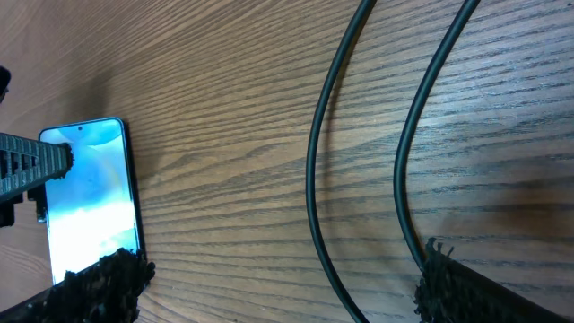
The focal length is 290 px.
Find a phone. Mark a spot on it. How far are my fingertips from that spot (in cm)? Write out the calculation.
Where the fingertips would meet: pixel (283, 267), depth ≈ 9.5 cm
Phone: pixel (92, 214), depth ≈ 25.5 cm
Ahead = object depth - fingertip depth = 25.5 - 9.5 = 16.0 cm
Right of the fingertips ≈ -16.9 cm
Down from the fingertips ≈ 1.4 cm
Total distance = √(ahead² + right² + down²) = √(16.0² + (-16.9)² + 1.4²) = 23.3 cm
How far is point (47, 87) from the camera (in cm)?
37.7
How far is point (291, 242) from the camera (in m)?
0.171
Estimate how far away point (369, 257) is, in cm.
14.5
